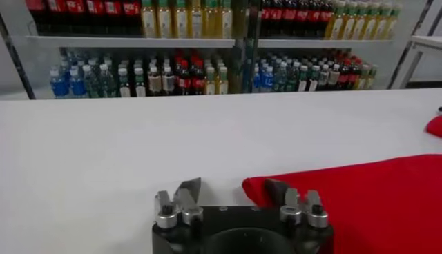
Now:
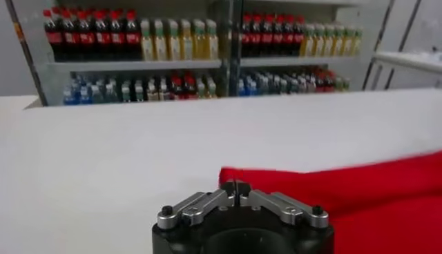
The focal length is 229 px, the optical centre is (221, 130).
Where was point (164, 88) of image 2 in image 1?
[167, 70]
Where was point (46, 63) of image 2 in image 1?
[26, 36]
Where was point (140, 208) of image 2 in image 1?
out of view
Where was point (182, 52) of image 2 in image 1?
[190, 28]
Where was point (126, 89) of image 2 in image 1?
[124, 70]
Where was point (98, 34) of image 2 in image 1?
[89, 1]
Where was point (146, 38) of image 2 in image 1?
[147, 9]
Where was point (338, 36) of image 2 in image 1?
[371, 15]
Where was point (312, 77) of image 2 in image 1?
[336, 63]
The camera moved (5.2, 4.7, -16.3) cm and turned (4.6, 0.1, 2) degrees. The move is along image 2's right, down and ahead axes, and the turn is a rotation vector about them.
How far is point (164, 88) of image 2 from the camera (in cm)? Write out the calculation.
Match in image 1: (167, 70)
Lens distortion: small
With the camera's turn undone = (167, 70) rotated by (-4.6, -0.1, -2) degrees = (166, 91)
Shift in y = 91 − 88 = 3 px, too small to triangulate
Depth ≈ 132.2 cm
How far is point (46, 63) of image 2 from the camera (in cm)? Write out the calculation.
Match in image 1: (26, 36)
Lens distortion: small
With the camera's turn undone = (26, 36) rotated by (-4.6, -0.1, -2) degrees = (28, 63)
Shift in x = 28 − 46 = -18 px
Pixels from centre = 28 − 221 = -193 px
Depth = (focal length × move right − pixels from centre × move ahead) ÷ shift = (229 × 5.2 − (-193) × (-16.3)) ÷ (-18) = (1190.8 − 3145.9) ÷ (-18) = -1955.1 ÷ (-18) = 108.6 cm
